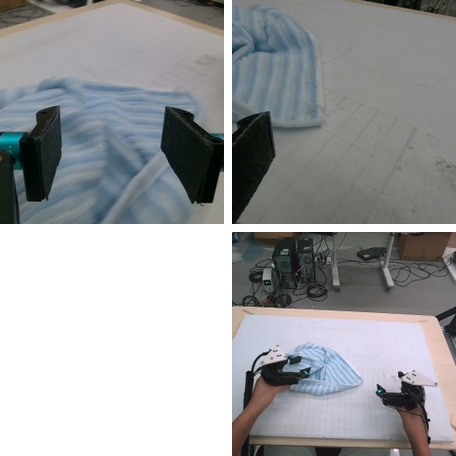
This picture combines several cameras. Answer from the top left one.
Q: Please determine how far apart pixel (45, 119) and the blurred towel at (95, 154) are. Round it.
A: Approximately 5 inches.
Q: how far away is the blurred towel at (95, 154) from the camera in this shot
Round it.
A: Approximately 8 inches.
Q: By how much does the camera's distance to pixel (145, 51) exceed its distance to pixel (6, 140)? Round it.
A: Approximately 12 inches.
Q: What's the range from the camera to pixel (45, 119)? Round it.
A: Approximately 3 inches.
Q: What's the distance between pixel (61, 35) and pixel (205, 190)? Round it.
A: Approximately 15 inches.
Q: At what distance from the camera does pixel (61, 35) appear? Round it.
A: Approximately 15 inches.
Q: Is the distance from the camera to pixel (205, 190) smaller than the distance from the camera to pixel (220, 91)?
A: Yes.
